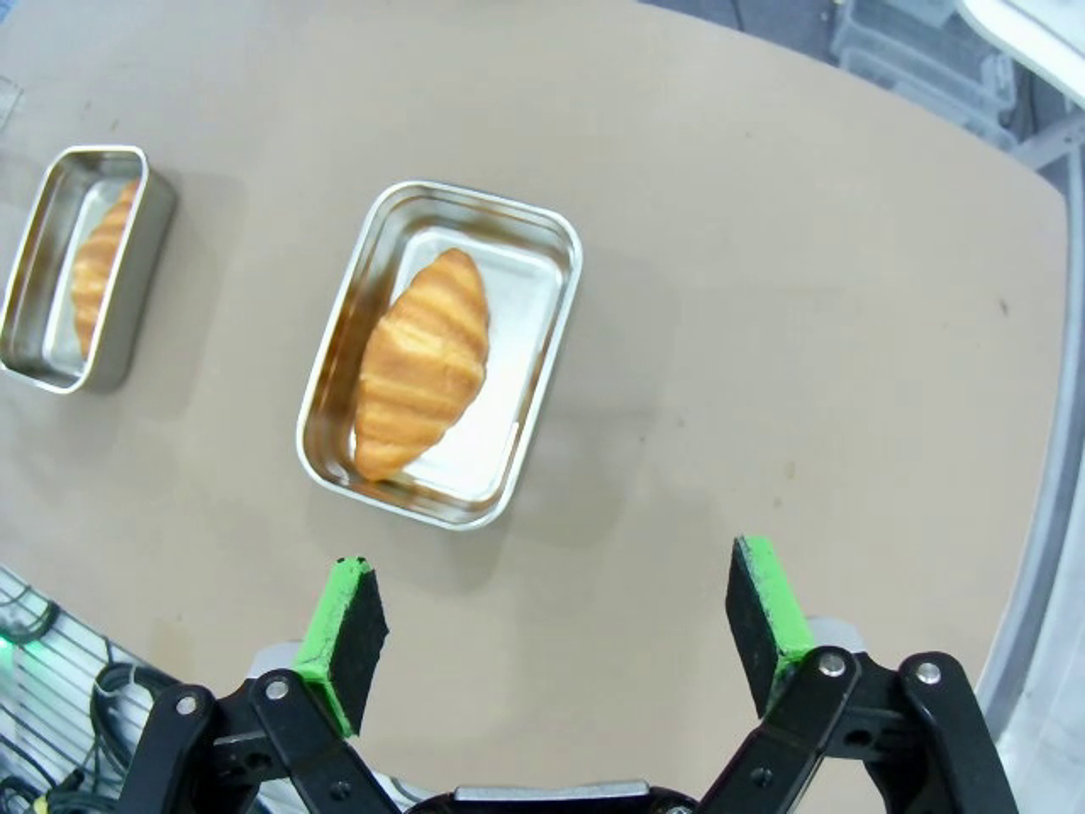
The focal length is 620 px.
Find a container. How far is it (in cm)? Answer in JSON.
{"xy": [526, 246], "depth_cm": 38.2}
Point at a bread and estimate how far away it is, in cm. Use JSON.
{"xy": [428, 348], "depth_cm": 33.6}
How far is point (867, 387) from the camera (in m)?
0.376
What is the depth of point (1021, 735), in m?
1.154
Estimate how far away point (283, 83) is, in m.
0.398
